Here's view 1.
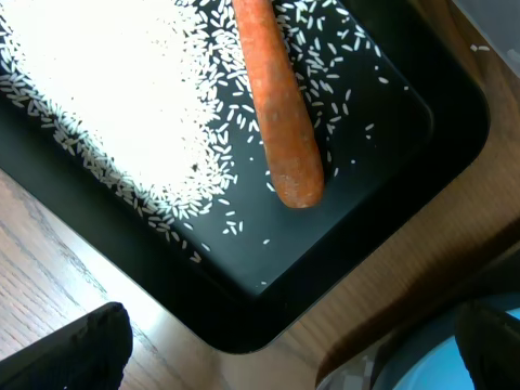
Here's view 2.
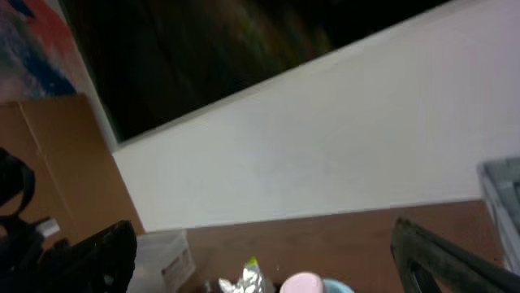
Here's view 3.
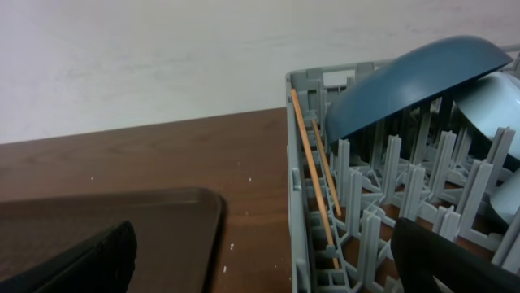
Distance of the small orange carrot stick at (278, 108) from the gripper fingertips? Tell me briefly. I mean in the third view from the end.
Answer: Around 11.3cm, I'd say.
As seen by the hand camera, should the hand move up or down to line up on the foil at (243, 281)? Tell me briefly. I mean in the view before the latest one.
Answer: Head down to aim at the foil at (243, 281).
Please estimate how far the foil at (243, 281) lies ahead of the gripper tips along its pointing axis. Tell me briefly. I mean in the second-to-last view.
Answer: About 22.8cm along the axis.
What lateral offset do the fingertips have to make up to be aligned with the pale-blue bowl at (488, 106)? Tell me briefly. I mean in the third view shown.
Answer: Approximately 24.1cm to the right.
